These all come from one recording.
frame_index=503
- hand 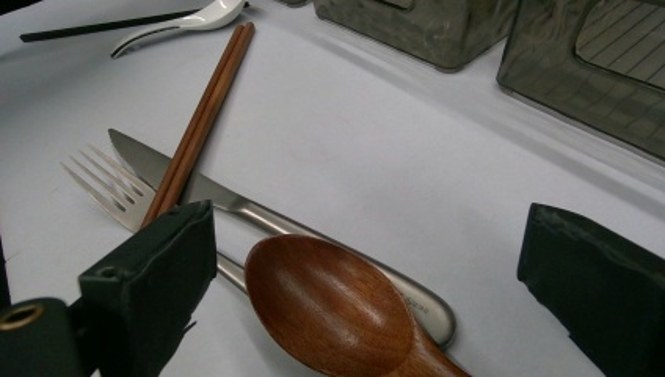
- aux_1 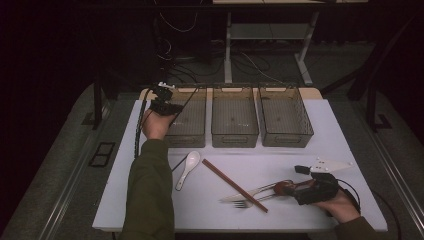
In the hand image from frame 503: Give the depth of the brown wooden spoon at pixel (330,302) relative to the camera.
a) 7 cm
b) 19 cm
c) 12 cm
c
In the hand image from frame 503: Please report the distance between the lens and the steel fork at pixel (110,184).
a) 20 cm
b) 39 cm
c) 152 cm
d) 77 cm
a
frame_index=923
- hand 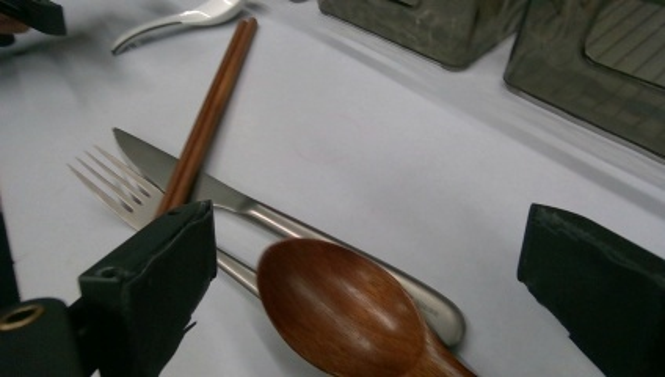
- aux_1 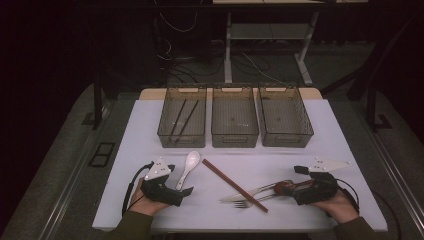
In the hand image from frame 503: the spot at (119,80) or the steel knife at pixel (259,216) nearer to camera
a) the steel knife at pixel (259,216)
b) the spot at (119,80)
a
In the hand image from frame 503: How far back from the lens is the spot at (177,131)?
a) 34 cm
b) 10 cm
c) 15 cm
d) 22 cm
d
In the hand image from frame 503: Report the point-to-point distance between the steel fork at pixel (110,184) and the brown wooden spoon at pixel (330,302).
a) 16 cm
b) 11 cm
a
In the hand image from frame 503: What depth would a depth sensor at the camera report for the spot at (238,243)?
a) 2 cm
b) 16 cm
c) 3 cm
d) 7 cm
b
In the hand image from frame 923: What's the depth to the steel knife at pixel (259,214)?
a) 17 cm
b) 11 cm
a
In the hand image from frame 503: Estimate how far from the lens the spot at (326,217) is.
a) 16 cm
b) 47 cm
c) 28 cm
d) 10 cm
a
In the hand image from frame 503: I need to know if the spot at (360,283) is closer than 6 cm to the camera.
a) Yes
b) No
b
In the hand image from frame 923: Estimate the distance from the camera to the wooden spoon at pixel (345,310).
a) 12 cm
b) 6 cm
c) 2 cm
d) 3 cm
a
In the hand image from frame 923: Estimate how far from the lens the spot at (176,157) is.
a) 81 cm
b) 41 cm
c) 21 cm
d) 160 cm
c
